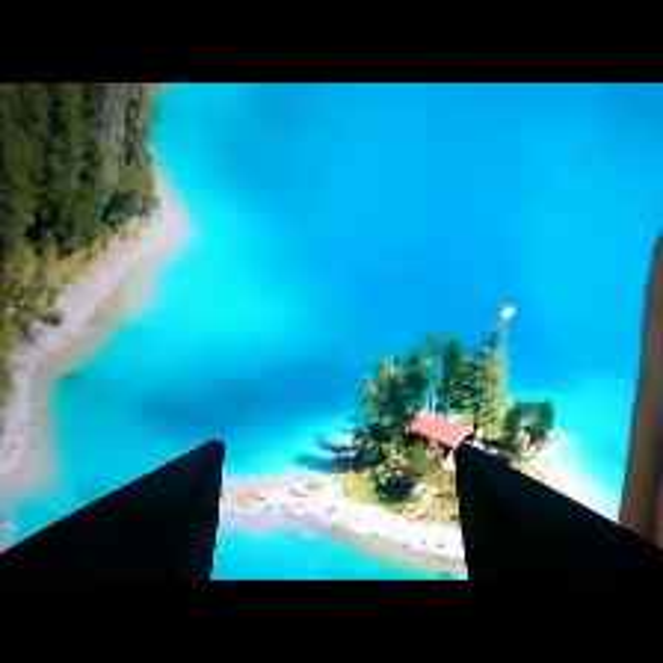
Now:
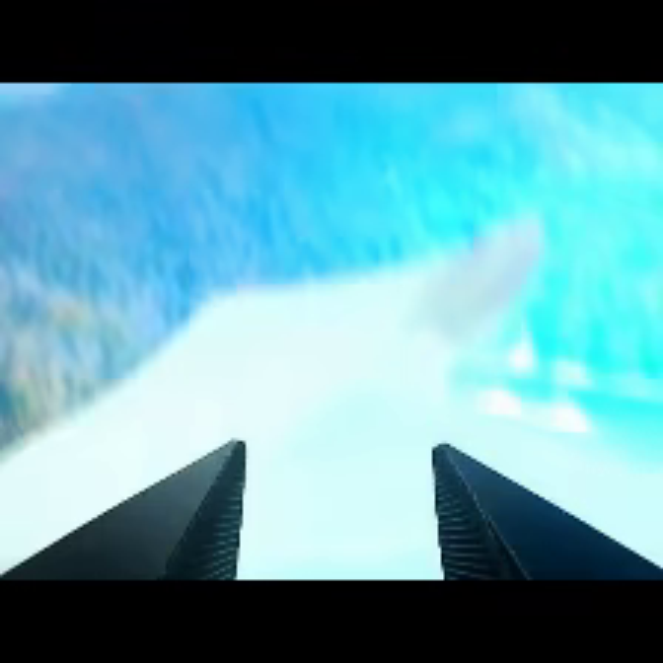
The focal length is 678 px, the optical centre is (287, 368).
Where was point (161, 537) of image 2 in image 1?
on the gripper
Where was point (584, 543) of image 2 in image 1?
on the gripper
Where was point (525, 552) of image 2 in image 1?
on the gripper
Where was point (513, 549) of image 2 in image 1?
on the gripper
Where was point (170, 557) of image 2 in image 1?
on the gripper
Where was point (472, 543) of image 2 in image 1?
on the gripper
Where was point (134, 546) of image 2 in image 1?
on the gripper
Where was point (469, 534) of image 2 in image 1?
on the gripper
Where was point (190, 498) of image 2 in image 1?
on the gripper
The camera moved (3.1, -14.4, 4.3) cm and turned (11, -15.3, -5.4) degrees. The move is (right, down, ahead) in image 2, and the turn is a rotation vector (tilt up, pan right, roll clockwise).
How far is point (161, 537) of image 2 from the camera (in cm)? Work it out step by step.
In image 1: it moves with the camera, so can't triangulate
Estimated depth ≈ 11.8 cm
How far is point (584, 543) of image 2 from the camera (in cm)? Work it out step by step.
In image 1: it moves with the camera, so can't triangulate
Estimated depth ≈ 11.4 cm
